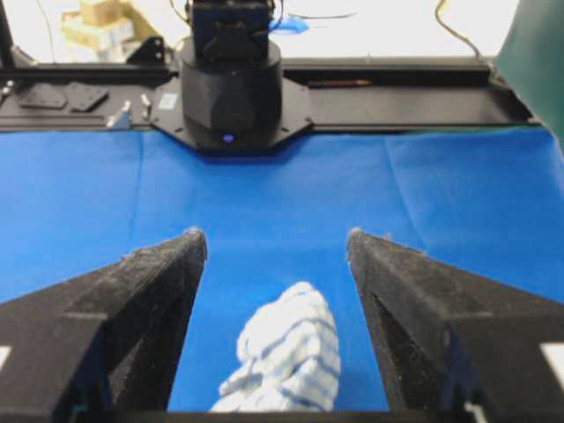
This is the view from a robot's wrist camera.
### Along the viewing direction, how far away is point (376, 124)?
72.7 cm

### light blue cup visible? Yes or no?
no

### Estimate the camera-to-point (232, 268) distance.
54.1 cm

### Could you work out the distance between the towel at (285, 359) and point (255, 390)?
3.5 cm

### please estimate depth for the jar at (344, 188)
No jar in view, so I can't say.

